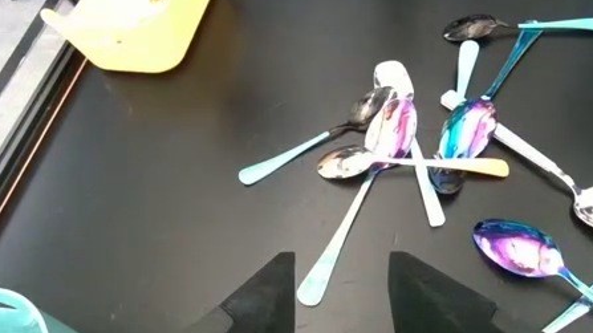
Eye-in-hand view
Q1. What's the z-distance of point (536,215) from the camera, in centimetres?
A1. Roughly 35.0 centimetres from the viewpoint.

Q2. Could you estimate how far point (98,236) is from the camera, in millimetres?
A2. It's about 401 millimetres away.

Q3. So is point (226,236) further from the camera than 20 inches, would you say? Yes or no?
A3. No.

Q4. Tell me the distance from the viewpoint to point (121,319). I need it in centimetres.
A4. Roughly 35.6 centimetres.

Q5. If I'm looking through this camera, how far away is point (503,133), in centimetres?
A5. Roughly 38.5 centimetres from the viewpoint.

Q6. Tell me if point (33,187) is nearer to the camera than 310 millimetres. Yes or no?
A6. No.

